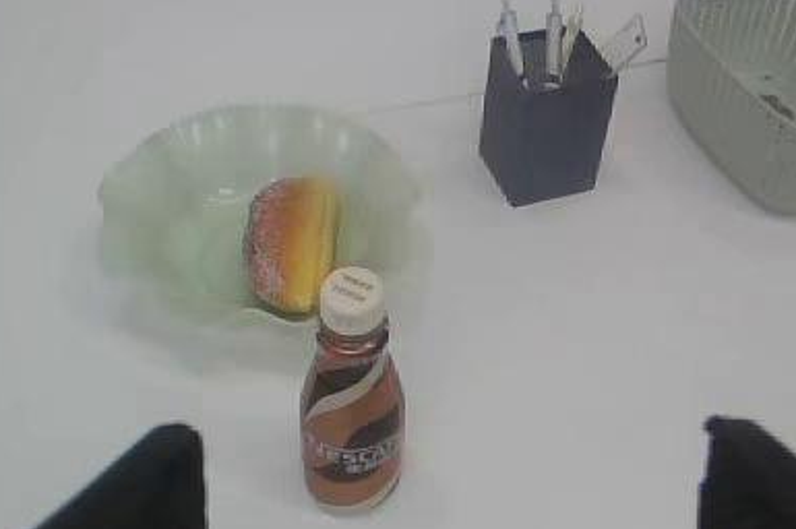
To place the pale green plate at <174, 199> at the white cap at <354, 290>, would a person move it down or up in the picture?
A. up
B. down

B

to bring the white cap at <354, 290> to the pale green plate at <174, 199>, closer to camera or farther from camera?
A. closer
B. farther

B

The white cap at <354, 290> stays where it is. Does the pale green plate at <174, 199> need to be moved left or right to reach it?
A. left
B. right

B

The gripper's maximum opening is 6.8 cm. Is the white cap at <354, 290> narrow enough to go between the fingers?
A. No
B. Yes

B

